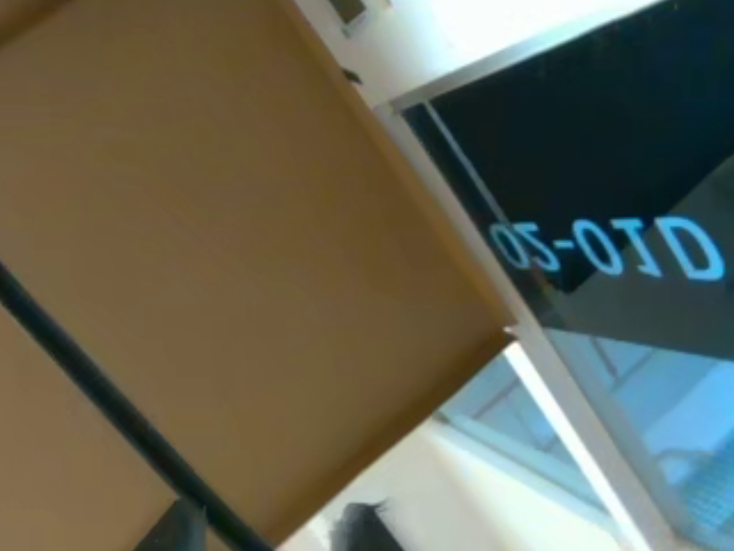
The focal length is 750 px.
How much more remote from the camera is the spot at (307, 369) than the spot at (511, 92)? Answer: approx. 14.8 centimetres
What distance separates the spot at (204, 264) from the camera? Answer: approx. 100.7 centimetres
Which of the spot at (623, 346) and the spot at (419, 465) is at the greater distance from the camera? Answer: the spot at (419, 465)
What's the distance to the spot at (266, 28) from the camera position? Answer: approx. 104.5 centimetres
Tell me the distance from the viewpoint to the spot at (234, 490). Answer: approx. 102.4 centimetres
